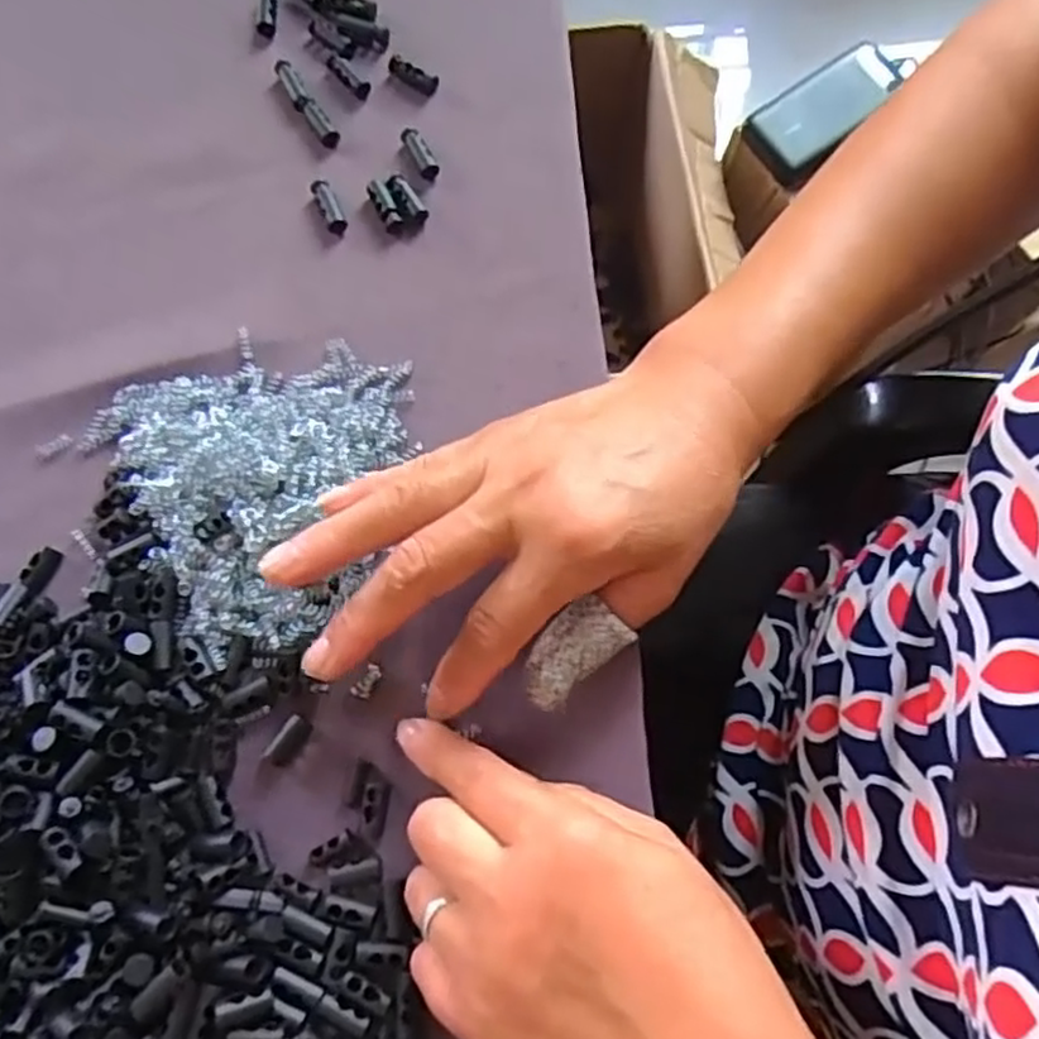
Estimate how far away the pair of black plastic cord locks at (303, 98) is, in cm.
39.3
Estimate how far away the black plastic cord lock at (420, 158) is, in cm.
38.5
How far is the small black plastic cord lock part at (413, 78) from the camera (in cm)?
39.5
